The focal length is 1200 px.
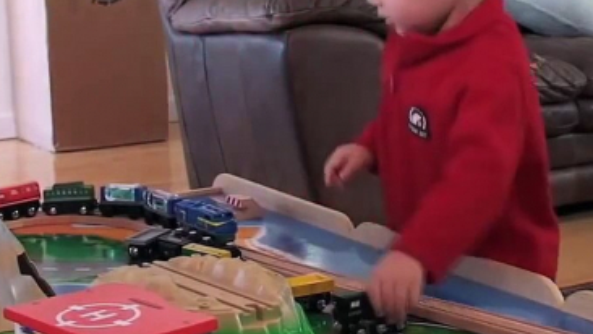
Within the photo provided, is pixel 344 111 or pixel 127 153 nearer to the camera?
pixel 344 111

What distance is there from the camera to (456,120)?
1201 millimetres

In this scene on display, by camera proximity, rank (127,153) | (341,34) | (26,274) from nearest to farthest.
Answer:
1. (26,274)
2. (341,34)
3. (127,153)

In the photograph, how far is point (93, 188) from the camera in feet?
4.83

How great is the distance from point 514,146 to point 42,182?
243 centimetres

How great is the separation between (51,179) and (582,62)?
1513 millimetres

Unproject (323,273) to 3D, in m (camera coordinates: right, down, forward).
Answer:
(0.03, 0.10, 1.18)

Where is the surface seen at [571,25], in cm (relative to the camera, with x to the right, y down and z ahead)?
(71, -37, 317)

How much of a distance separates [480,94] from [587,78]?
1712 mm

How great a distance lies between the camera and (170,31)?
2.81 meters

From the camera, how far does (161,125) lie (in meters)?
4.04

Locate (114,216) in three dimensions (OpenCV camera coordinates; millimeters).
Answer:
(-222, 60, 1452)

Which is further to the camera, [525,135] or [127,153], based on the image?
[127,153]

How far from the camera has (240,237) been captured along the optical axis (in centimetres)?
135

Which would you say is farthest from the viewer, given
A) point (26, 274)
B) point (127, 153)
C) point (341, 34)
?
point (127, 153)

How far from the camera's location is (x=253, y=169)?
2607 millimetres

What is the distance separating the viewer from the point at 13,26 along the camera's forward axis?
13.5ft

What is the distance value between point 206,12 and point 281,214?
125cm

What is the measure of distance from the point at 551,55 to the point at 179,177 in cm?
112

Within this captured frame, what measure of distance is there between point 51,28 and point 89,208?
247 cm

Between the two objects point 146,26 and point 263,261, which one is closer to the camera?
point 263,261

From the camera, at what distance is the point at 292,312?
944 mm

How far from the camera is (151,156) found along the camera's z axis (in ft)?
12.4
